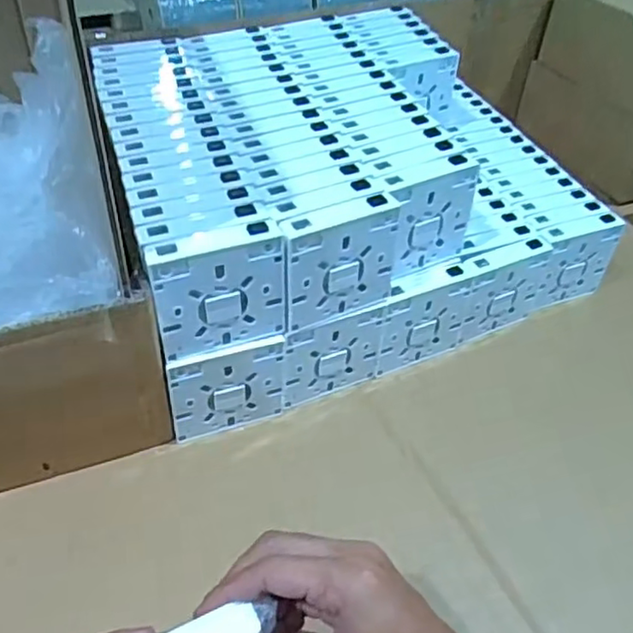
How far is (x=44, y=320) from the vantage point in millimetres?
364

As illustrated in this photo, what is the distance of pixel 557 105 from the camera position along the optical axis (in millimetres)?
832

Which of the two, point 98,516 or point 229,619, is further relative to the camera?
point 98,516

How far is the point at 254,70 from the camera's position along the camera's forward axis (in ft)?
1.866

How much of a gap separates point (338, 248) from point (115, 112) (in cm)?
22.0

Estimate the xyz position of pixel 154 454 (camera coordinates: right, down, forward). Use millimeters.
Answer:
(-122, 104, 478)

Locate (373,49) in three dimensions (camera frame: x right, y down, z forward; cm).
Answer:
(5.5, -25.9, 61.6)

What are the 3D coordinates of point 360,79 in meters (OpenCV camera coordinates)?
(0.040, -0.213, 0.569)

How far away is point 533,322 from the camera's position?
23.97 inches

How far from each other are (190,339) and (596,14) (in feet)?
2.052

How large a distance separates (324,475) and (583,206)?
355 millimetres

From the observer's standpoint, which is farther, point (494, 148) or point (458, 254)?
point (494, 148)

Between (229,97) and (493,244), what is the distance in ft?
0.840

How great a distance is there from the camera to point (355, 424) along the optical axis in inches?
19.77

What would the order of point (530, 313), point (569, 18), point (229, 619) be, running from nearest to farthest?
point (229, 619) → point (530, 313) → point (569, 18)

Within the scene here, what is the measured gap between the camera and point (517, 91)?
861 millimetres

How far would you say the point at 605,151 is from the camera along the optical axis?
0.801m

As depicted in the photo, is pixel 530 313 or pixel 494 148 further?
pixel 494 148

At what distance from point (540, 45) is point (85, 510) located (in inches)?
29.70

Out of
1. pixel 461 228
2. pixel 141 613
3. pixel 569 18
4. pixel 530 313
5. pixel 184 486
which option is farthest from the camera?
pixel 569 18

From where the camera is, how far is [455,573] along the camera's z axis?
0.426 m

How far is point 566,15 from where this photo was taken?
0.764m

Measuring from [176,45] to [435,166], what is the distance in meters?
0.288
